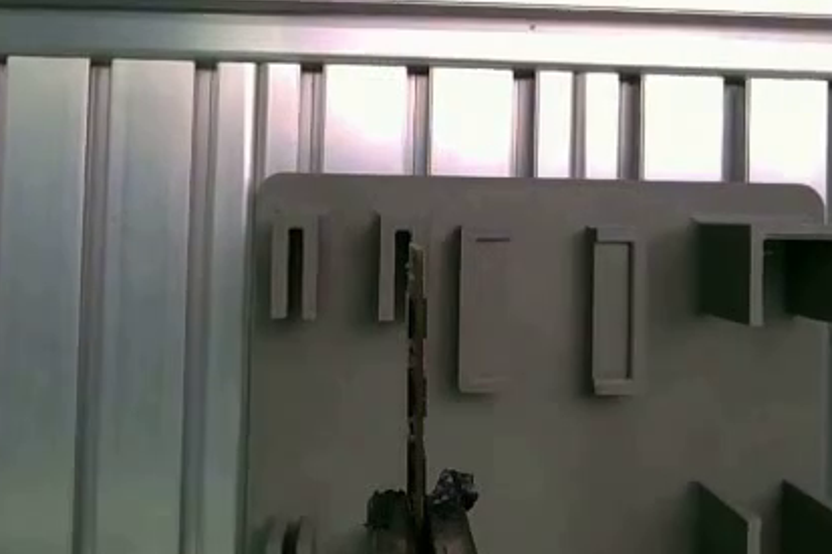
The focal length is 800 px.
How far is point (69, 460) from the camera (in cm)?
29.2
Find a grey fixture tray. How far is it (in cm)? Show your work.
Position in the image: (631, 337)
Endpoints: (250, 393), (826, 406)
Apparent span = √((826 - 250)² + (406 - 393)²) = 576 px
Actual span ≈ 21.0 cm
Distance = focal length · actual span / apparent span = 800 · 21.0 / 576 = 29.2 cm
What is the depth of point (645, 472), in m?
0.287
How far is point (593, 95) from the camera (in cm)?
29.6
